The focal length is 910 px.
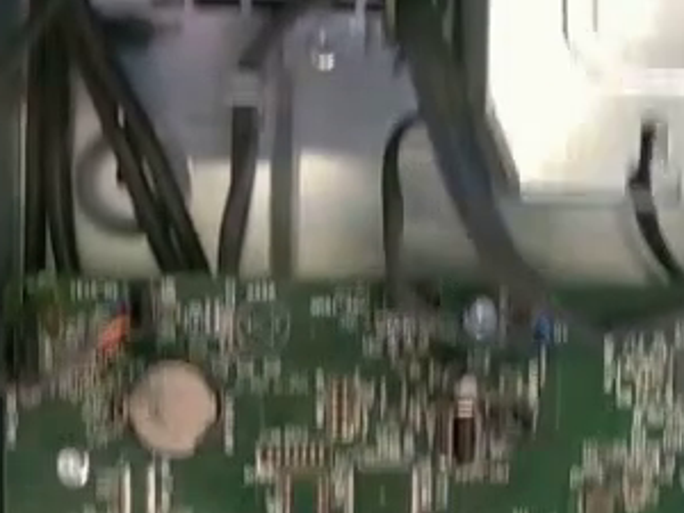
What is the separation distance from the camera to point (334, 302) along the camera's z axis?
0.212 m

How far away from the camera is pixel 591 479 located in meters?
0.212

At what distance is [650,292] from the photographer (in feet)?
0.701

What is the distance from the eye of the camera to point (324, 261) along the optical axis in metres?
0.226

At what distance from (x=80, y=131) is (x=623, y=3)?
0.461 feet

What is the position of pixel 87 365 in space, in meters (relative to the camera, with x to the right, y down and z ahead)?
(-0.059, 0.026, 0.208)

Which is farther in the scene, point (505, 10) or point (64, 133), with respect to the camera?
point (64, 133)

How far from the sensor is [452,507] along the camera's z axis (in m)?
0.210

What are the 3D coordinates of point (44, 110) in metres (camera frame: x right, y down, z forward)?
(-0.073, -0.036, 0.226)

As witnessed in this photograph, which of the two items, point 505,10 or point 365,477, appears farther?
point 365,477

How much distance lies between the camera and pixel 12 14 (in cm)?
21.0

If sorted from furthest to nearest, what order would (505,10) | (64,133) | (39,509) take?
(64,133)
(39,509)
(505,10)

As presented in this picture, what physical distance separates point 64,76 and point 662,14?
0.148 meters

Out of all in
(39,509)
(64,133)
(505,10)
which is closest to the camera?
(505,10)

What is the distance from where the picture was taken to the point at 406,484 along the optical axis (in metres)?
0.210

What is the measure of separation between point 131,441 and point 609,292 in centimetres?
11.9

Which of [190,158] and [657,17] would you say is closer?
[657,17]

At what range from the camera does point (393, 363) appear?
0.695 feet

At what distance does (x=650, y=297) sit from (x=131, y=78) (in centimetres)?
13.6

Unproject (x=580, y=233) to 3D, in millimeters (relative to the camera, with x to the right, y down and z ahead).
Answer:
(59, -5, 229)

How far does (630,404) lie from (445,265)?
55 mm

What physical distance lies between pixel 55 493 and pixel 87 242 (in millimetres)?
62

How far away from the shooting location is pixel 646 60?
133mm
